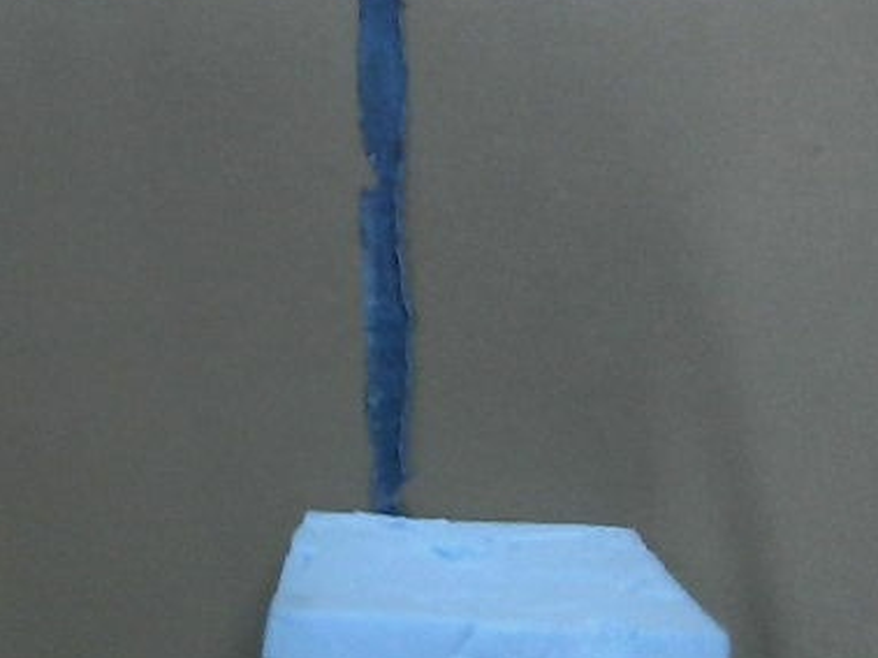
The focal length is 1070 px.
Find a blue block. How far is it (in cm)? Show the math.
Location: (418, 631)
Opposite edges: (267, 629), (719, 629)
Span in pixels = 719 − 267 = 452 px
Actual span ≈ 5.8 cm
Depth = focal length × actual span / span in pixels = 1070 × 5.8 / 452 = 13.7 cm
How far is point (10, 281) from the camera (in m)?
0.21
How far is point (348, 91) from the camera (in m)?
0.21
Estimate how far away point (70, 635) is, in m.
0.20
